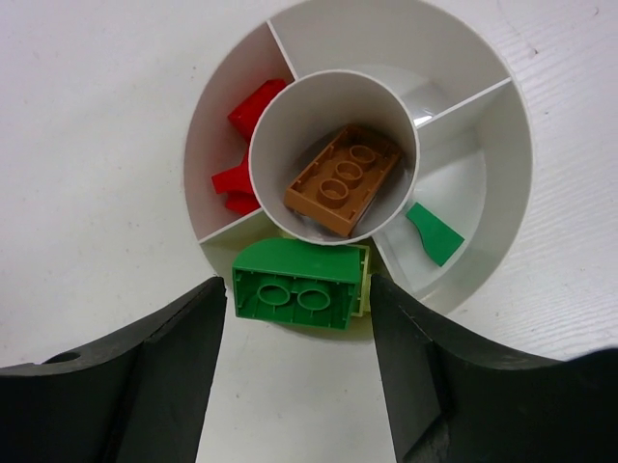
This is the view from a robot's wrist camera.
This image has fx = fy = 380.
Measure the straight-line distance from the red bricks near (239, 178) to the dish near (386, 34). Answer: 93 millimetres
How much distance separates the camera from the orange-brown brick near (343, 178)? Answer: 172 millimetres
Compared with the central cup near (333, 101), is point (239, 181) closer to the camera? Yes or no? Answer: no
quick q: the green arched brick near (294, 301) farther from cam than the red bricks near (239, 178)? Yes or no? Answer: no
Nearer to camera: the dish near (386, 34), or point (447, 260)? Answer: the dish near (386, 34)
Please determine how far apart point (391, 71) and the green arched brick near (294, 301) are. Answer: 120 millimetres
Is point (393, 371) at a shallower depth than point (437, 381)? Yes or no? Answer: no
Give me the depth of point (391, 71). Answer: 186 millimetres
